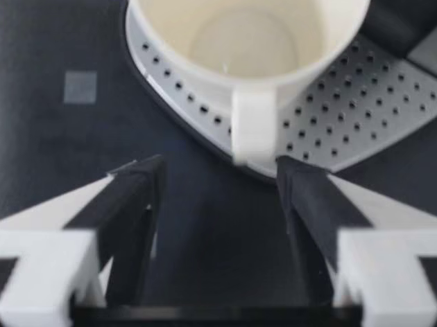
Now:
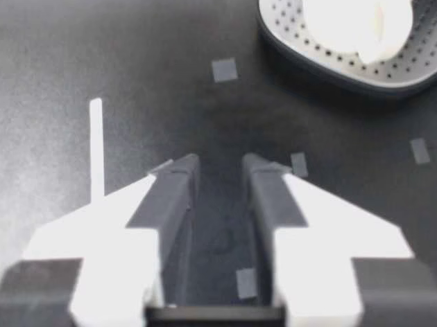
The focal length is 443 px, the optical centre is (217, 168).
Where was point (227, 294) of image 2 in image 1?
out of view
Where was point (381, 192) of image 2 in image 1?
[241, 299]
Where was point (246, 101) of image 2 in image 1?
[99, 138]
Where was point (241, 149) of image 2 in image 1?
hidden
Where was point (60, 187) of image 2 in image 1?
out of view
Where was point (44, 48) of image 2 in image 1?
out of view
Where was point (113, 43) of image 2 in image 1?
out of view
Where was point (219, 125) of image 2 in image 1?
[56, 165]
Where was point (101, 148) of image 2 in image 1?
out of view
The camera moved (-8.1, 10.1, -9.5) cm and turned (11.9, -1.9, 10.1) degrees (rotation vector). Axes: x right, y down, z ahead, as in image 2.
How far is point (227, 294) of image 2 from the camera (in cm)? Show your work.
In image 1: out of view, so can't triangulate
Depth by eye ~ 30.7 cm
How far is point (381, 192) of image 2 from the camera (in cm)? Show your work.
In image 1: (241, 299)
Lens distortion: small
With the camera's turn undone = (241, 299) rotated by (-11.9, 1.9, -10.1) degrees = (292, 399)
Parallax in y = 399 - 192 = 207 px
Pixels from centre = 399 - 168 = 231 px
Depth = (focal length * move down - pixels from centre * move ahead) / parallax = (443 * 10.1 - 231 * (-9.5)) / 207 = (4474.3 - (-2194.5)) / 207 = 6668.8 / 207 = 32.2 cm
